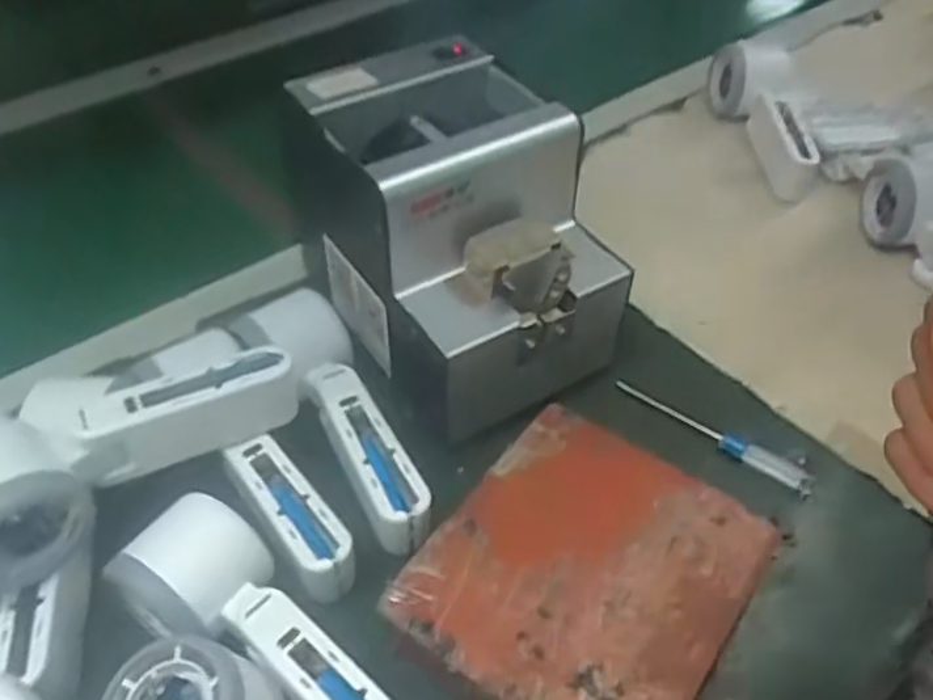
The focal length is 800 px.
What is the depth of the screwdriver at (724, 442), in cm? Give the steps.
Opposite edges: (617, 380), (811, 486)
Physical size parallel to the image plane ≈ 12.7 cm
Size in pixels = √((811 − 617)² + (486 − 380)²) = 221 px
Distance from the camera = focal length × physical size ÷ size in pixels = 800 × 12.7 ÷ 221 = 46.0 cm
